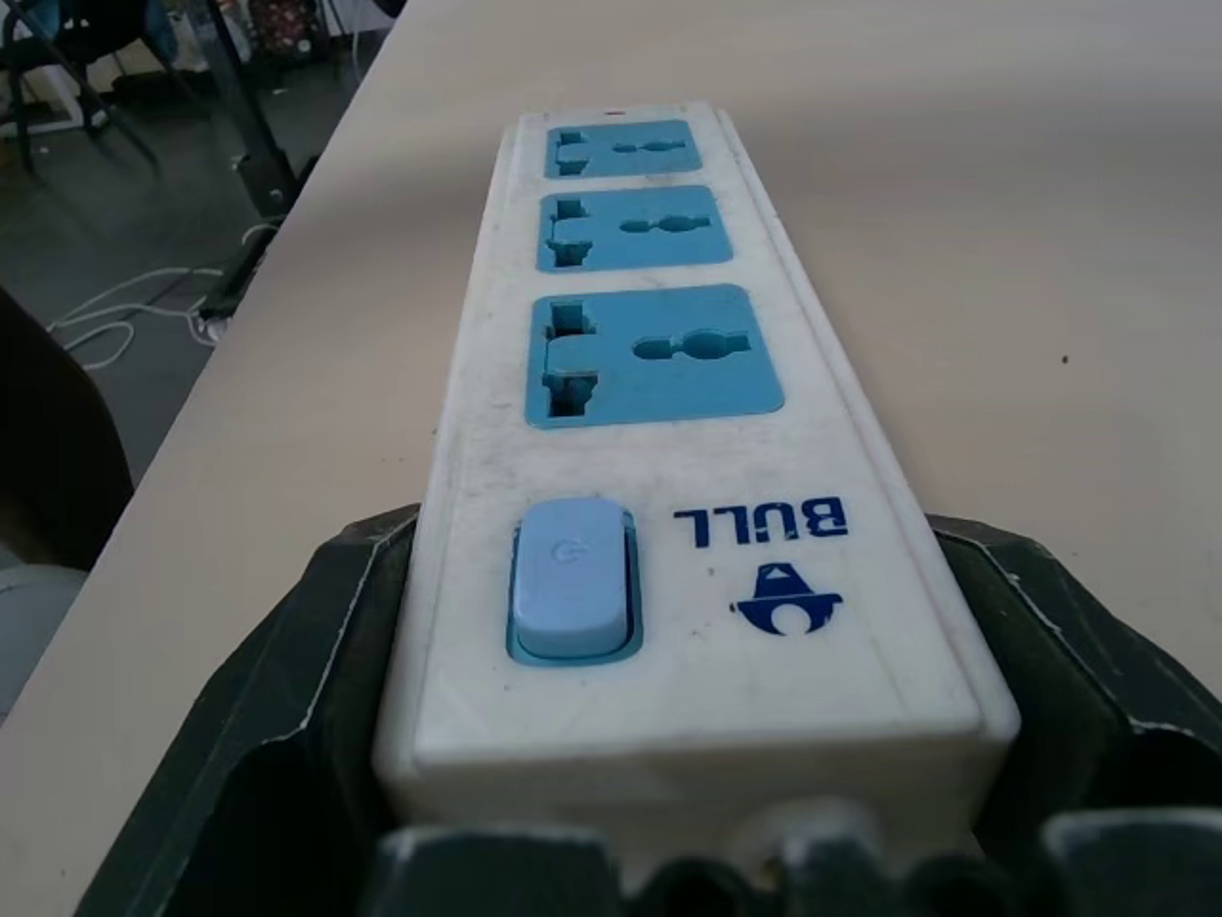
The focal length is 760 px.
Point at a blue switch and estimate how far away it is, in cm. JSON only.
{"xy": [569, 610], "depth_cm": 6.8}
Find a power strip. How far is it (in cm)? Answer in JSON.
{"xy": [690, 625], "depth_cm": 6.9}
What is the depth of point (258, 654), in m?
0.06
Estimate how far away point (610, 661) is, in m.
0.07
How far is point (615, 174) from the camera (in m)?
0.16
